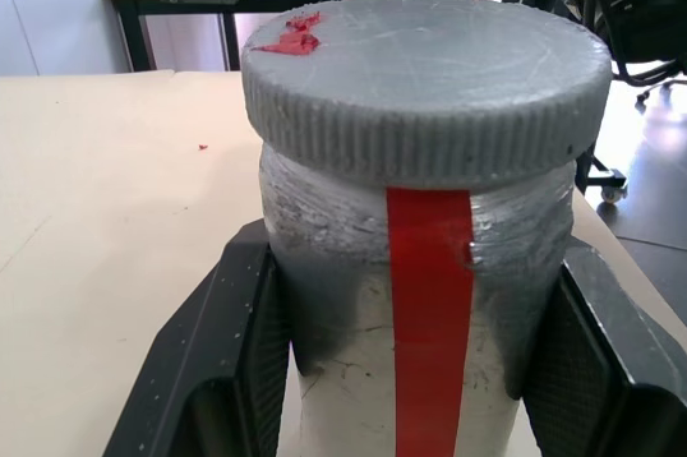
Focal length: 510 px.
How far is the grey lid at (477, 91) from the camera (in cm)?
6.2
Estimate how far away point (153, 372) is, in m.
0.061
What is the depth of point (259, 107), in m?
0.061
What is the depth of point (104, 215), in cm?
33.3
